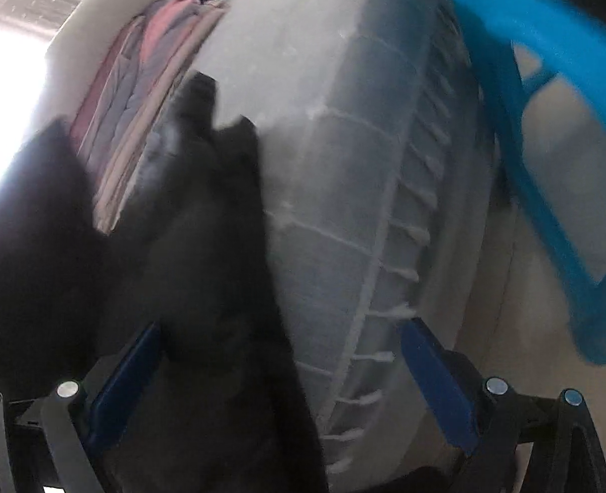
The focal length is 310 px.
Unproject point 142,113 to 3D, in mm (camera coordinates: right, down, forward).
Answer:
(-436, -367, 713)

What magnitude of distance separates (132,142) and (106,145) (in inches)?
3.79

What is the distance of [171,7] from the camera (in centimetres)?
58.8

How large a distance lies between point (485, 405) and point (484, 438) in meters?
0.012

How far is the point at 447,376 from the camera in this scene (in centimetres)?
7.7

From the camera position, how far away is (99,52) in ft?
1.911

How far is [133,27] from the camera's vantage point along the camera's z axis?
1.936 ft

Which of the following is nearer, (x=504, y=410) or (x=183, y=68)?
(x=504, y=410)

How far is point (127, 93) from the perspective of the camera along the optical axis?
0.683 meters

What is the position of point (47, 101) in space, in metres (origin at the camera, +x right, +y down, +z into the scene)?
(-0.701, -0.405, 0.572)

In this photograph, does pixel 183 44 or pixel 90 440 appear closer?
pixel 90 440

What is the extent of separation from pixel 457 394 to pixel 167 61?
886 mm

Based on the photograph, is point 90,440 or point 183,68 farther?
point 183,68

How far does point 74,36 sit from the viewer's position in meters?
0.513

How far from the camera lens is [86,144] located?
0.719m

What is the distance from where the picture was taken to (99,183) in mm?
797

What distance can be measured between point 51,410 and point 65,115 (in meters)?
0.938

